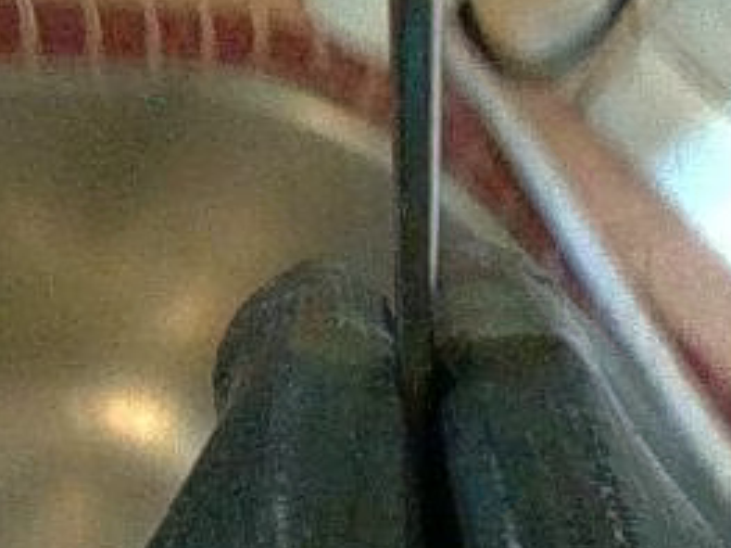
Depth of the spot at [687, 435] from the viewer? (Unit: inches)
11.3in
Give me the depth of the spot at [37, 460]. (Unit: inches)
13.6in
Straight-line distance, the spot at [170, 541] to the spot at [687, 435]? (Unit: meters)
0.241m
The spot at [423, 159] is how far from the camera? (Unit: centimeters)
6.9cm
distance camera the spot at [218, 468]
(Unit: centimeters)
6.7cm
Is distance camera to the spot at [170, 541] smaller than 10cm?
yes
